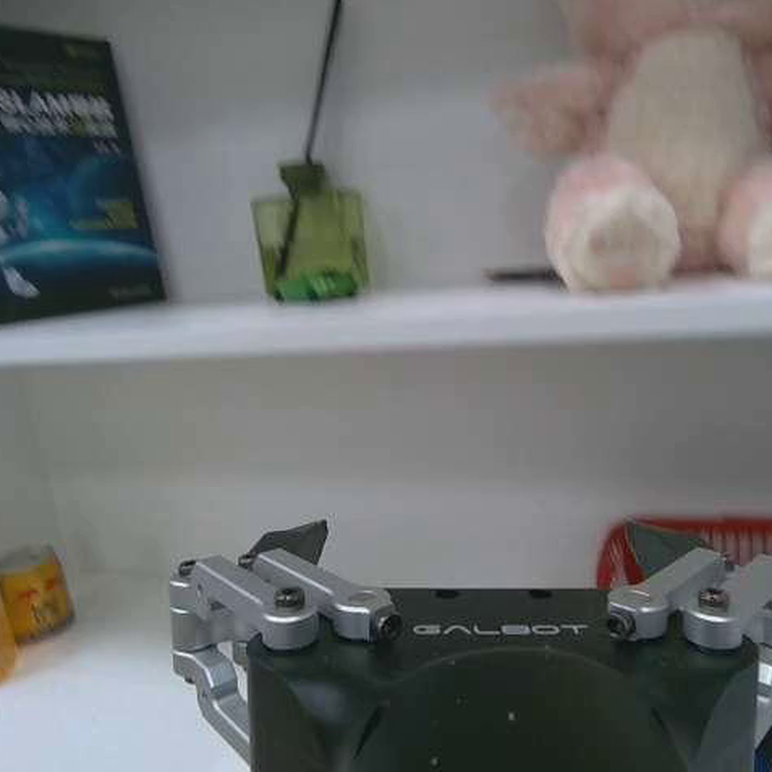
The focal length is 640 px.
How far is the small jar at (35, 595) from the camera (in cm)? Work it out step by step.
Actual size: about 9.8 cm
Opposite edges: (21, 549), (48, 635)
Size in the image = sqrt((48 - 21)^2 + (635 - 549)^2) = 90 px
Depth = focal length * actual size / size in the image = 640 * 9.8 / 90 = 69.7 cm
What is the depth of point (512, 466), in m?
0.618
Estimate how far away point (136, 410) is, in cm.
73.8
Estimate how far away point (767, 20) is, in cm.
39.3
